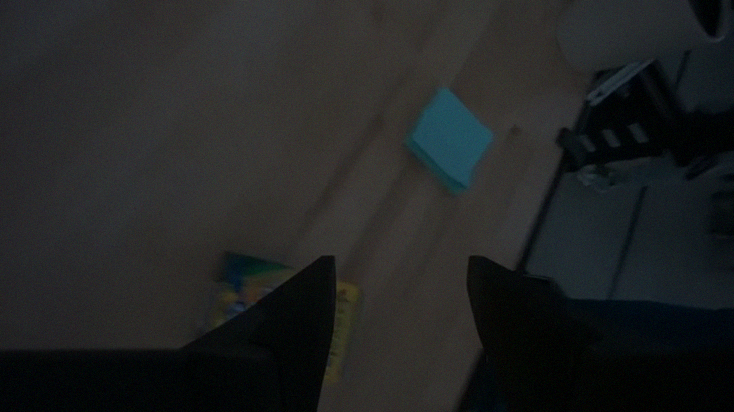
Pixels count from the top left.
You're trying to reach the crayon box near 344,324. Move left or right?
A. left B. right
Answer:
A. left
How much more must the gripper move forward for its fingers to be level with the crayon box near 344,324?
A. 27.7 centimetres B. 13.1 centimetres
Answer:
B. 13.1 centimetres
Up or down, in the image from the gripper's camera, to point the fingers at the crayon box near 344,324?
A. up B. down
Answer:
B. down
